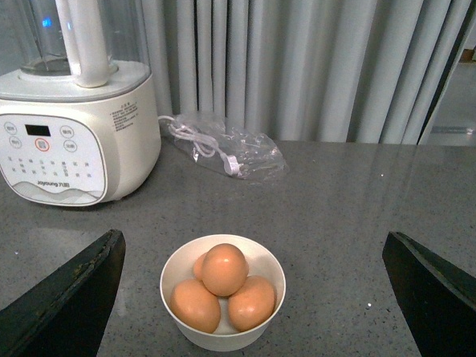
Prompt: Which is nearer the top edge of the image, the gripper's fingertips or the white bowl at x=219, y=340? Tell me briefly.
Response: The gripper's fingertips are closer to the top edge than the white bowl at x=219, y=340.

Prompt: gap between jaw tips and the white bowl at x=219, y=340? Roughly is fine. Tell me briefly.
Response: The white bowl at x=219, y=340 is 20 centimetres away.

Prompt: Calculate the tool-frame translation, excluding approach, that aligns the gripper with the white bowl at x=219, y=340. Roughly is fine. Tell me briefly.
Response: The gripper should go 1 centimetre left and 19 centimetres down.

